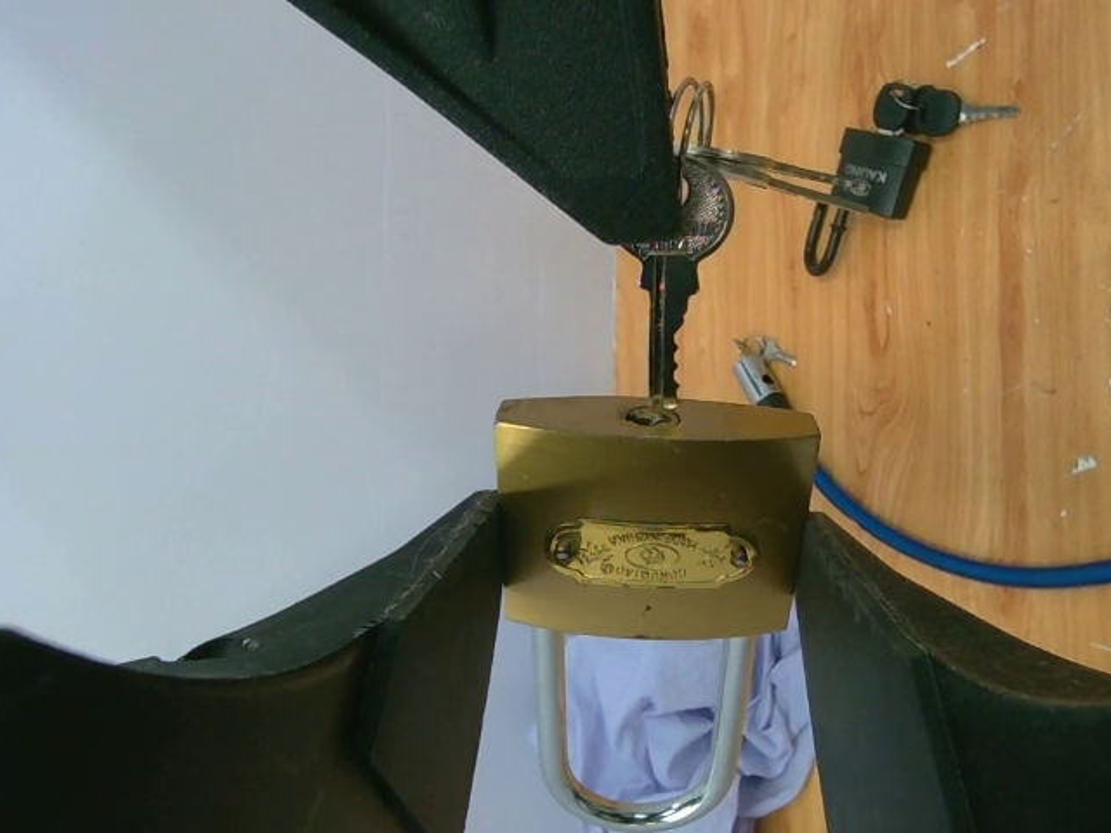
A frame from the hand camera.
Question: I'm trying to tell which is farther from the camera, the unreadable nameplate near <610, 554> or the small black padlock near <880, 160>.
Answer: the small black padlock

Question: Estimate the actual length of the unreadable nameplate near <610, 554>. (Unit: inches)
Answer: 1.4 in

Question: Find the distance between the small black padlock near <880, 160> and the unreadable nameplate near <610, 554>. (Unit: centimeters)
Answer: 41.3 cm

